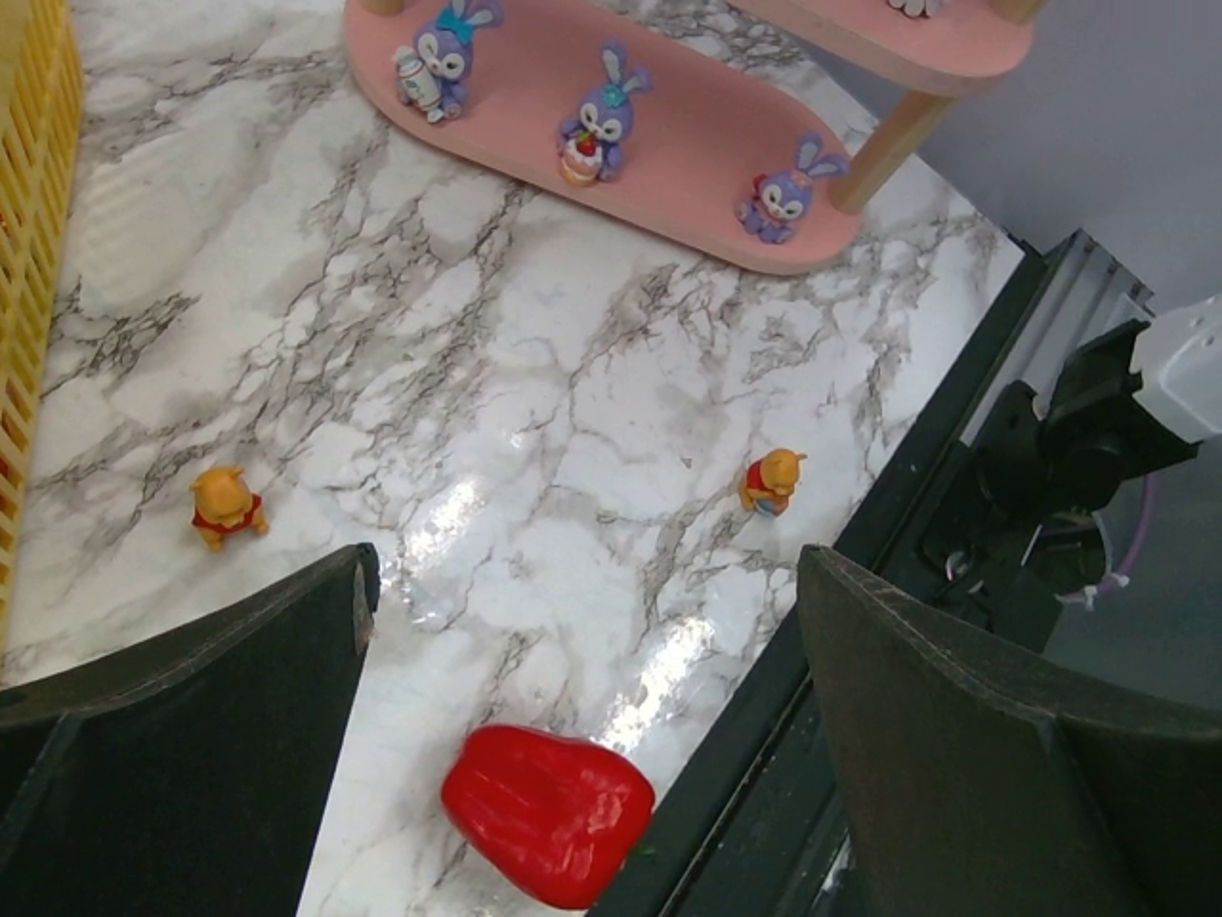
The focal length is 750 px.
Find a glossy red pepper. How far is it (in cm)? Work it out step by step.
Pixel: (548, 812)
Opposite edges: (454, 761), (628, 853)
Size in pixels = sqrt((628 - 454)**2 + (853 - 761)**2) = 197 px
Actual size ~ 8.7 cm
Depth = focal length * actual size / size in pixels = 750 * 8.7 / 197 = 33.1 cm
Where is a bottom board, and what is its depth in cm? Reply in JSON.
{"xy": [669, 182], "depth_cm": 52.8}
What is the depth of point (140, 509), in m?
0.369
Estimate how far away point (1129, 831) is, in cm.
5.5
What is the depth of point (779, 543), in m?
0.480
